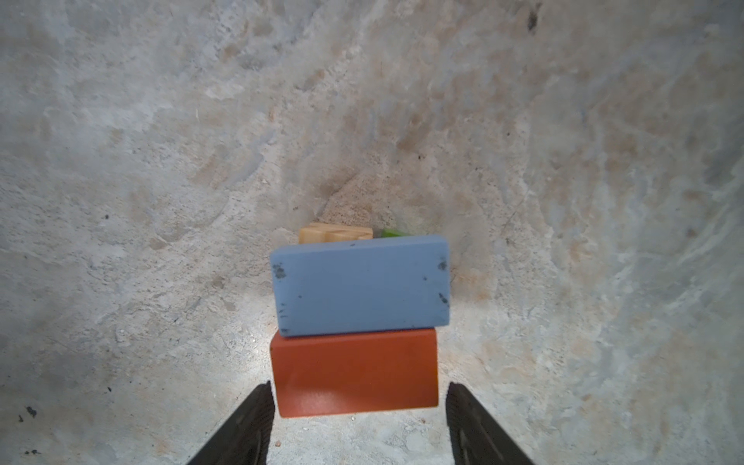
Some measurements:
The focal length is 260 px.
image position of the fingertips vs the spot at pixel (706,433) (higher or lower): Higher.
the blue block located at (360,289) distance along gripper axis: 1.3 cm.
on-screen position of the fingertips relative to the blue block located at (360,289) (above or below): Below.
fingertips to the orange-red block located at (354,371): 0.9 cm.
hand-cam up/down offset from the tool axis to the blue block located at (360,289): Up: 3.6 cm.
